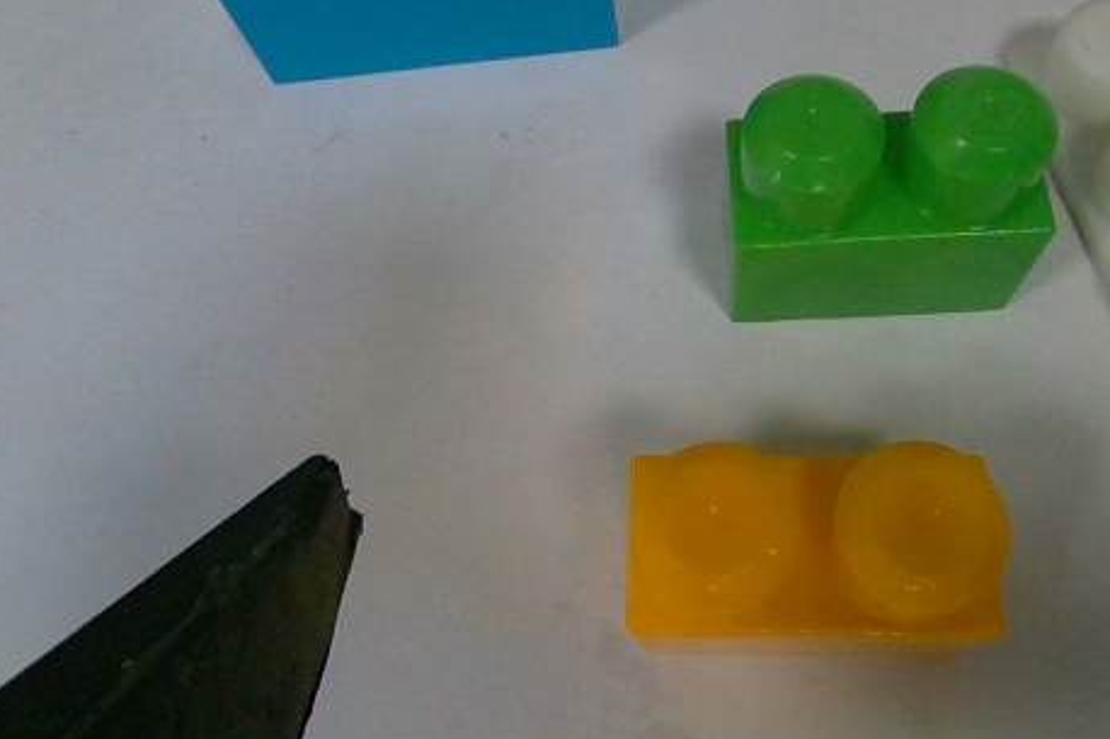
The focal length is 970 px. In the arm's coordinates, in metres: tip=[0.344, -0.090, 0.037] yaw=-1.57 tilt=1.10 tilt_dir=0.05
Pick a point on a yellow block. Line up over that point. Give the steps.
Yellow block: at (820, 546)
Spot straight below the gripper: (732, 651)
Offset right in the image ~ 0.015 m
Offset up in the image ~ 0.014 m
Image right, in the arm's axes = (cos(yaw), sin(yaw)) = (cos(-1.57), sin(-1.57)) = (0.001, -1.000)
Image up, in the arm's axes = (-sin(yaw), cos(yaw)) = (1.000, 0.001)
Move = offset right * image right + offset up * image up = 0.015 * (0.001, -1.000) + 0.014 * (1.000, 0.001) = (0.014, -0.015) m
Goal = tip + move = (0.344, -0.090) + (0.014, -0.015) = (0.358, -0.105) m
Distance to move = sqrt(0.014**2 + (-0.015)**2) = 0.021 m
Lined up before the move (within 0.02 m)? 0.021 >= 0.02, so no
